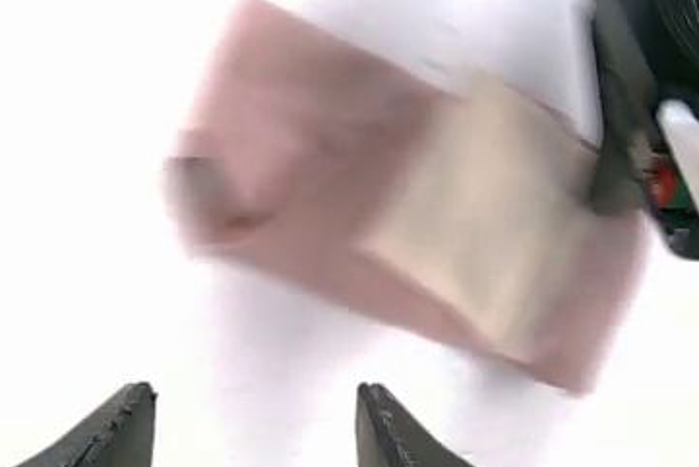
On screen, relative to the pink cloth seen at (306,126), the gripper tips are lower.
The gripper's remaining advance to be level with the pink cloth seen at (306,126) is 13.4 cm.
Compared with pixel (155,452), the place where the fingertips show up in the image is higher.
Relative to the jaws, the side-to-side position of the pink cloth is 1.2 cm to the right.
